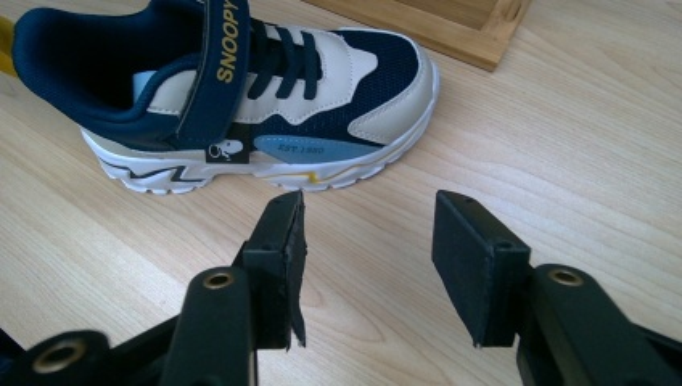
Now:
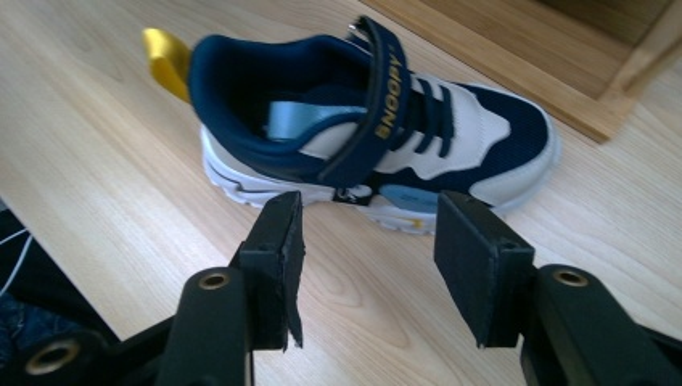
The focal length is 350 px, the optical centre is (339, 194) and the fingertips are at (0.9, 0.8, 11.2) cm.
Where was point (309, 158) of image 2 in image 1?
[162, 116]
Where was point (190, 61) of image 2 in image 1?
[14, 35]
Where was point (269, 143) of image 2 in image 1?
[123, 111]
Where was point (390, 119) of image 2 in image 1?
[230, 62]
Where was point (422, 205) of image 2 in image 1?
[305, 154]
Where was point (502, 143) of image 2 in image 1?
[372, 77]
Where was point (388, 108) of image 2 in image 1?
[226, 51]
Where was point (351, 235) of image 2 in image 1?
[254, 203]
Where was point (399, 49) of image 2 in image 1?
out of view
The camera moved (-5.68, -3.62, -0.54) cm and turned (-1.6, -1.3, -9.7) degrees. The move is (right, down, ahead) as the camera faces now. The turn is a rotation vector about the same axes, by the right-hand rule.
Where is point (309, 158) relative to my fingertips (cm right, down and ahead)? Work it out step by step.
In image 1: (162, 116)
Lens distortion: small
Without the rotation = (162, 116) rotated by (1.6, 1.3, 9.7) degrees = (187, 79)
Parallax in x = 187 − 309 = -122 px
Pixels from centre = 187 − 339 = -152 px
Depth = (focal length × move right − pixels from centre × move ahead) ÷ parallax = (350 × (-5.68) − (-152) × (-0.54)) ÷ (-122) = (-1988 − 82.08) ÷ (-122) = -2070.08 ÷ (-122) = 17.0 cm
Right of the camera = (x − centre x) × depth ÷ focal length = (309 − 339) × 17.0 ÷ 350 = -1.5 cm
Down from the camera = (y − centre y) × depth ÷ focal length = (158 − 194) × 17.0 ÷ 350 = -1.7 cm
Offset = (right, down, depth) − fingertips = (-1.5, -1.7, 17.0) − (0.9, 0.8, 11.2) = (-2.4, -2.5, 5.8) cm
Between the fingers? no
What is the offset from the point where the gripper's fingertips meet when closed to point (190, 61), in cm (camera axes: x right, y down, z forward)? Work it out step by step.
In image 1: (14, 35)
Lens distortion: small
Without the rotation = (14, 35) rotated by (1.6, 1.3, 9.7) degrees = (56, -26)
Parallax in x = 56 − 190 = -134 px
Pixels from centre = 56 − 339 = -283 px
Depth = (focal length × move right − pixels from centre × move ahead) ÷ parallax = (350 × (-5.68) − (-283) × (-0.54)) ÷ (-134) = (-1988 − 152.82) ÷ (-134) = -2140.82 ÷ (-134) = 16.0 cm
Right of the camera = (x − centre x) × depth ÷ focal length = (190 − 339) × 16.0 ÷ 350 = -6.8 cm
Down from the camera = (y − centre y) × depth ÷ focal length = (61 − 194) × 16.0 ÷ 350 = -6.1 cm
Offset = (right, down, depth) − fingertips = (-6.8, -6.1, 16.0) − (0.9, 0.8, 11.2) = (-7.7, -6.9, 4.8) cm
Between the fingers? no
